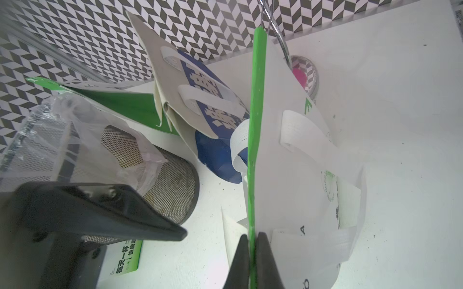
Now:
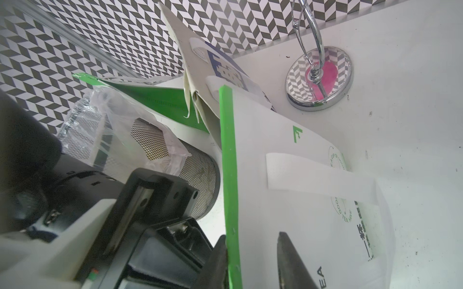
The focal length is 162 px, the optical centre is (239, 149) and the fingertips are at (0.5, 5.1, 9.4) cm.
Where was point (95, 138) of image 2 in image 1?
[60, 147]
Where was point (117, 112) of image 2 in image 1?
[84, 120]
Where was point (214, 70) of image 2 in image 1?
[187, 78]
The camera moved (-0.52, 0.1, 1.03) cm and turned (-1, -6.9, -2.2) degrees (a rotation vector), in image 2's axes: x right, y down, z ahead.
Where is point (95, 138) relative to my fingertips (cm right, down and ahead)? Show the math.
Match in image 1: (60, 147)
Lens distortion: small
With the camera's turn undone = (60, 147) rotated by (1, 6.9, 2.2) degrees = (99, 139)
Parallax in x = 99 - 95 = 4 px, too small to triangulate
Estimated depth ≈ 20.5 cm
Right of the camera = (x - centre x) * depth / focal length = (95 - 239) * 20.5 / 162 = -18.2 cm
Down from the camera = (y - centre y) * depth / focal length = (138 - 149) * 20.5 / 162 = -1.4 cm
From the fingertips = (right, down, depth) - fingertips = (-18.2, -1.4, 20.5) - (0.5, 5.1, 9.4) = (-18.7, -6.5, 11.1) cm
If I closed now, would that point be between the fingertips? no
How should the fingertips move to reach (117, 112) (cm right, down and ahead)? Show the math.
Match in image 1: (84, 120)
Lens distortion: small
With the camera's turn undone = (84, 120) rotated by (1, 6.9, 2.2) degrees = (118, 115)
Parallax in y = 115 - 112 = 3 px, too small to triangulate
Estimated depth ≈ 22.6 cm
Right of the camera ≈ -17.1 cm
Down from the camera ≈ -4.8 cm
From the fingertips = (right, down, depth) - fingertips = (-17.1, -4.8, 22.6) - (0.5, 5.1, 9.4) = (-17.6, -9.9, 13.2) cm
If I closed now, would that point be between the fingertips? no
